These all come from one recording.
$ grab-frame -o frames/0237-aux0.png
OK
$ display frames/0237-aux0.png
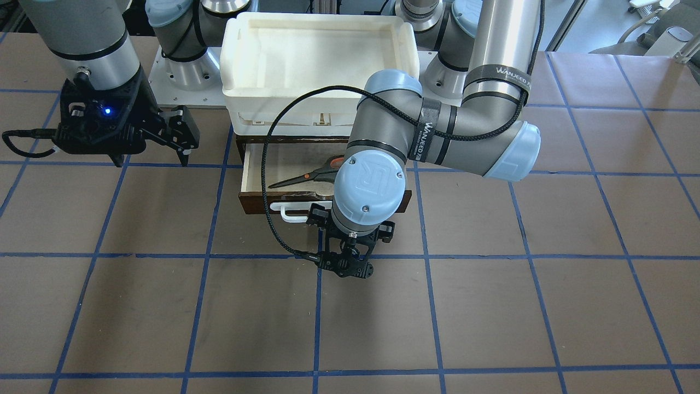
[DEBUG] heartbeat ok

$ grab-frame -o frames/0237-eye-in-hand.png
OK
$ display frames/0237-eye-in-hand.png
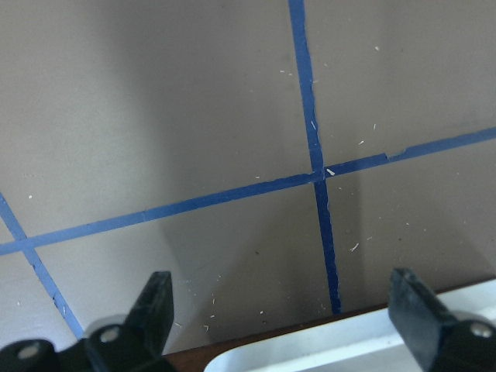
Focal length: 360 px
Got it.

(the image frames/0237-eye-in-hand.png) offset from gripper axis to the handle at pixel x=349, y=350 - right 5.2 centimetres / down 9.0 centimetres
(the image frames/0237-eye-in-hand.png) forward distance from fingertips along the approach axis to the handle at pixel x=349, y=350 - 7.0 centimetres
